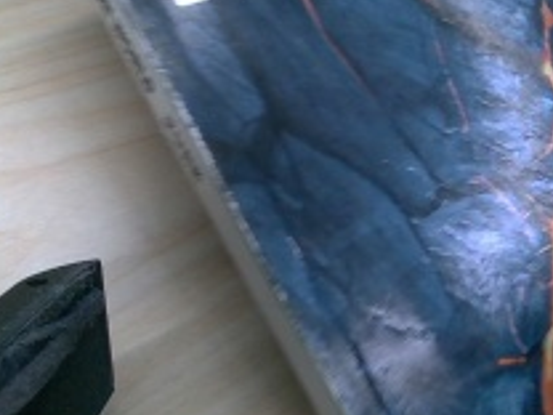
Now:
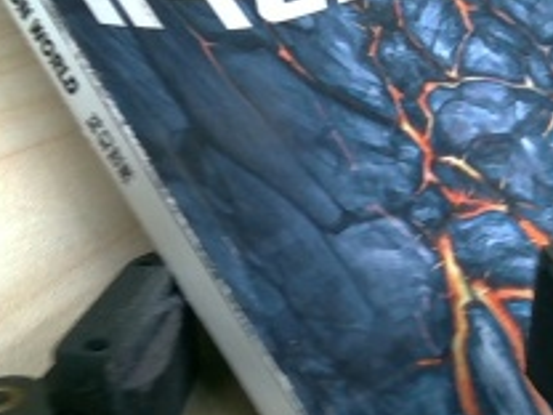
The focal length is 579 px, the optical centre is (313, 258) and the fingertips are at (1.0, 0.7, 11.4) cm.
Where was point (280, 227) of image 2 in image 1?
[356, 216]
